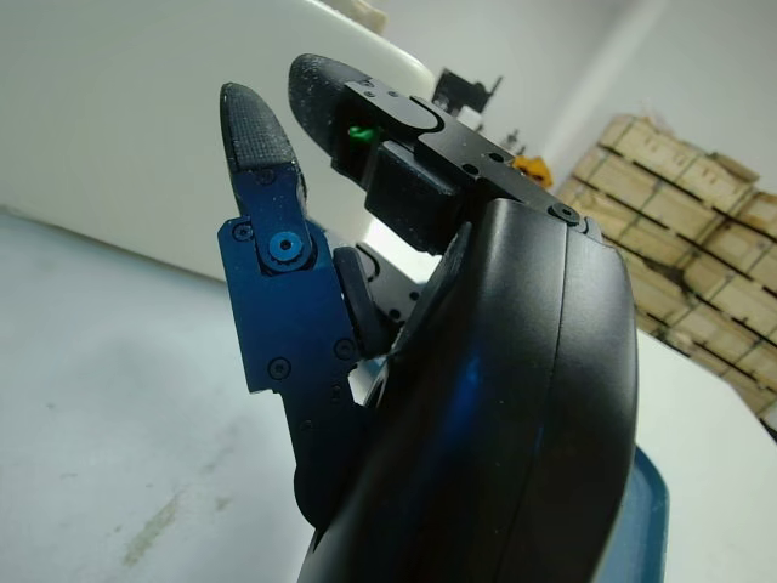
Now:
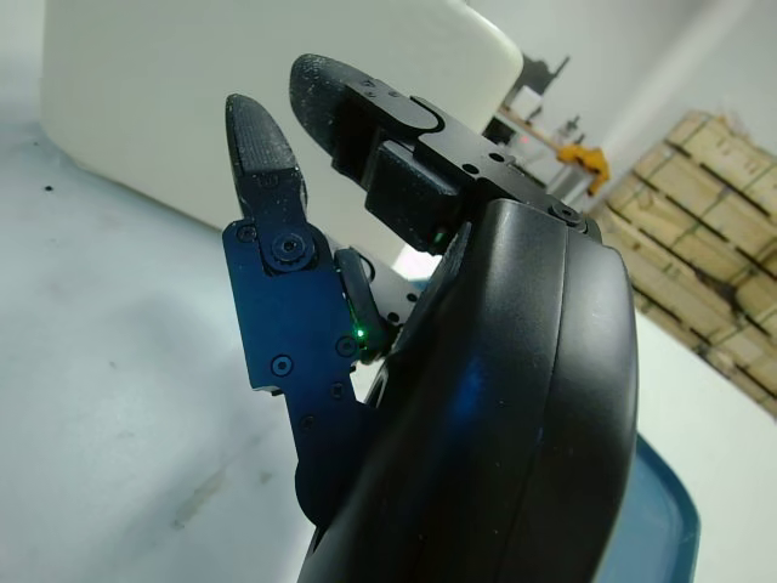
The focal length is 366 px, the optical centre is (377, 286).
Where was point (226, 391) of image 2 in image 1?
[175, 420]
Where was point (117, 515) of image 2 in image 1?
[63, 557]
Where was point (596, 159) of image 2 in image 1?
[538, 167]
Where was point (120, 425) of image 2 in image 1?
[62, 467]
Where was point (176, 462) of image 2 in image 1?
[124, 497]
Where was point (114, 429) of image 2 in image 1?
[55, 471]
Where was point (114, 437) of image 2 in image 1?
[56, 480]
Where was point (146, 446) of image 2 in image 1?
[90, 485]
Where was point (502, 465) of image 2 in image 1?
on the gripper
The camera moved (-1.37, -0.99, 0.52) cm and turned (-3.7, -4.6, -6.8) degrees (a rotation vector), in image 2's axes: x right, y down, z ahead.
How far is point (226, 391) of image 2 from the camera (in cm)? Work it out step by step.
In image 1: (175, 420)
Lens distortion: small
Without the rotation = (175, 420) rotated by (3.7, 4.6, 6.8) degrees = (203, 368)
Parallax in x = 203 - 226 = -23 px
Pixels from centre = 203 - 377 = -174 px
Depth = (focal length * move right - pixels from centre * move ahead) / parallax = (366 * (-1.37) - (-174) * 0.52) / (-23) = (-501.42 - (-90.48)) / (-23) = -410.94 / (-23) = 17.9 cm
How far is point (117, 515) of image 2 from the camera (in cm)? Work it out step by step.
In image 1: (63, 557)
Lens distortion: too large to triangulate
Estimated depth ≈ 12.8 cm
